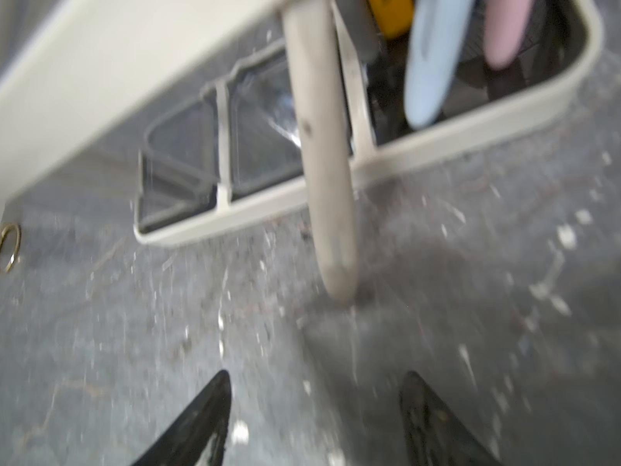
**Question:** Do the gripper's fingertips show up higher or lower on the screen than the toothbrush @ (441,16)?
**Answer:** Lower.

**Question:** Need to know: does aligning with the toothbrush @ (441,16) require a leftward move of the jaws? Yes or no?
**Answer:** No.

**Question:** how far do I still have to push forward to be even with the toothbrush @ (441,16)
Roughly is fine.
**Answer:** Approximately 0.03 meters.

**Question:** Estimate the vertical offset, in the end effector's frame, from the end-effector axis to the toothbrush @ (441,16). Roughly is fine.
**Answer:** Up 0.11 meters.

